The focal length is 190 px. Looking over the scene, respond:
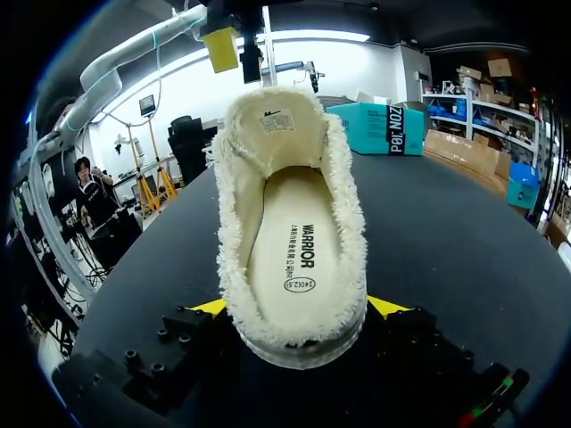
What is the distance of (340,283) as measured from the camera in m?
0.070

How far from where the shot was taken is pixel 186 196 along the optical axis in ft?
1.064

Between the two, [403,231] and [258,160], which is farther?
[403,231]

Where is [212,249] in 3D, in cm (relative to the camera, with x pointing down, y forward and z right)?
(2.2, 17.4, -8.5)

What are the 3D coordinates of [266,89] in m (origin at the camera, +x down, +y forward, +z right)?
(-0.097, 0.104, -0.022)

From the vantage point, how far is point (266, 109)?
4.52 inches

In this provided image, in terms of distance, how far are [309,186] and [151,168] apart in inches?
133.57

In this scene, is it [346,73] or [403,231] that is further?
[346,73]

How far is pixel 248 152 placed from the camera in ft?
0.406

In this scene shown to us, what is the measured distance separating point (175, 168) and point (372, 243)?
11.682ft

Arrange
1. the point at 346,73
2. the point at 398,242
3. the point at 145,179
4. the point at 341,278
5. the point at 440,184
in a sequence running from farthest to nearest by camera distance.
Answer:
the point at 346,73
the point at 145,179
the point at 440,184
the point at 398,242
the point at 341,278

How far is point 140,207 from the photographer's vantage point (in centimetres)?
236.1

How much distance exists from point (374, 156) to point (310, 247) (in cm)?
43.4

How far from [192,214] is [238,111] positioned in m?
0.194

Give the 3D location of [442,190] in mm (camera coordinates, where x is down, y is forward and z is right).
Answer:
(-64, 249, 249)

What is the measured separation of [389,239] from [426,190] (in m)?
0.167

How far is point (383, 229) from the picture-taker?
0.575 ft

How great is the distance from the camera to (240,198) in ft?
0.369

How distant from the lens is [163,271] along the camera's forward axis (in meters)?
0.149

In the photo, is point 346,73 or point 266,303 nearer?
point 266,303

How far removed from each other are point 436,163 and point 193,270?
0.604 meters

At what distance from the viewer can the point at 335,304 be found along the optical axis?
0.215 feet

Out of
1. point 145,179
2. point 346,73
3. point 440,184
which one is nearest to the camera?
point 440,184
